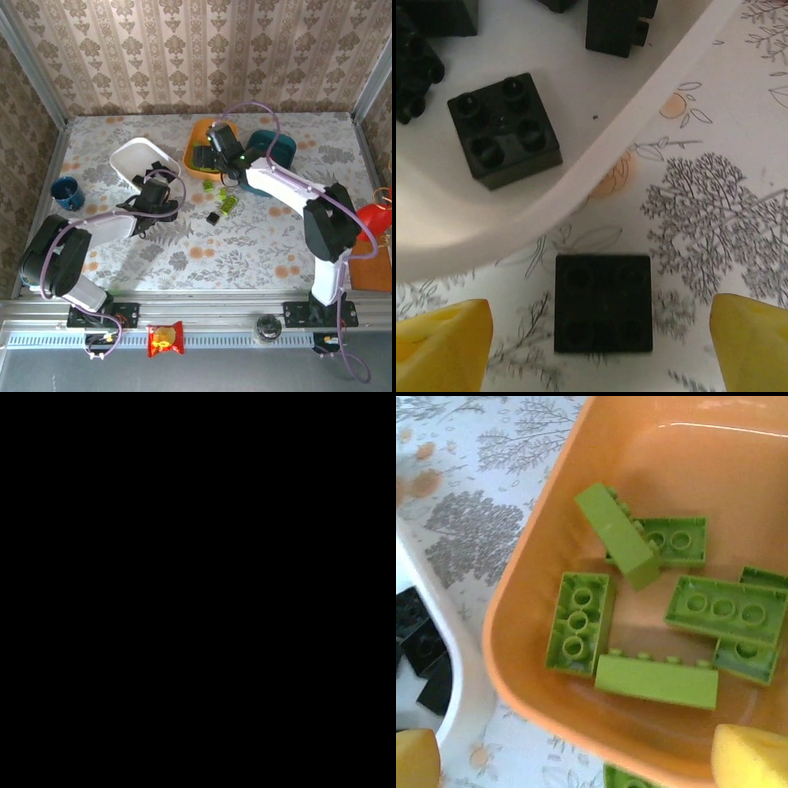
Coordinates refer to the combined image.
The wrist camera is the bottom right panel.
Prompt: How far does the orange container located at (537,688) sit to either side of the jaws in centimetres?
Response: left: 1.9 cm

